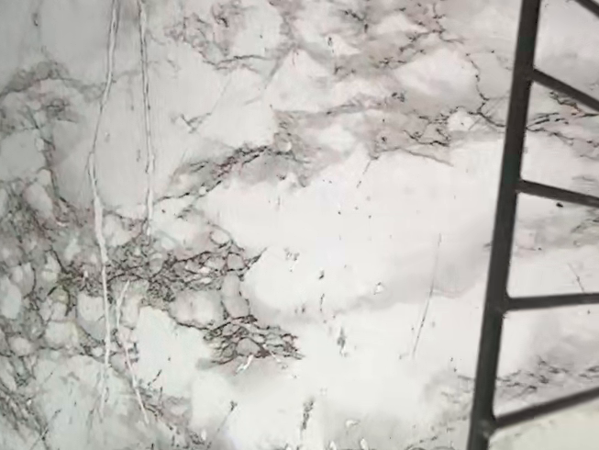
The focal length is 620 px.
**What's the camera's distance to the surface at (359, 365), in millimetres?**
Roughly 307mm.

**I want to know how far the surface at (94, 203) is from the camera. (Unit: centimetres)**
The depth is 45.7cm.

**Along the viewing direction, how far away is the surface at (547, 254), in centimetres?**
The surface at (547, 254) sits about 24.6cm away.

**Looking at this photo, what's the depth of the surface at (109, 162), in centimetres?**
Approximately 45.1cm.

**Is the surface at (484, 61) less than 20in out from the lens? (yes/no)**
yes

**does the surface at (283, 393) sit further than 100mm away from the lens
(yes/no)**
yes

